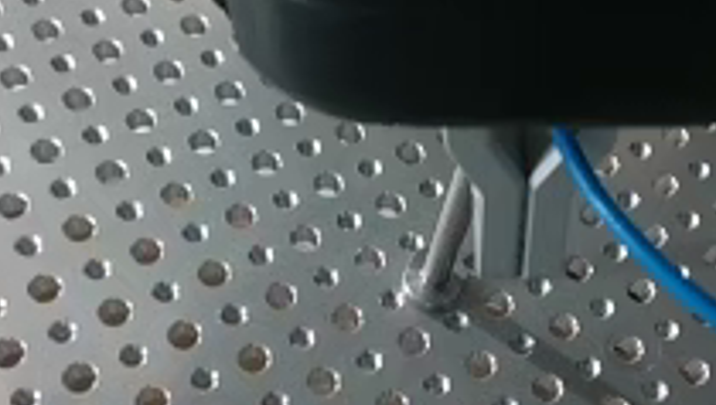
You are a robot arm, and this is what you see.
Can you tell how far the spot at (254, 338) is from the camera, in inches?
11.4 inches
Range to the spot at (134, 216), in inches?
12.2 inches
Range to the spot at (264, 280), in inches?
11.8 inches
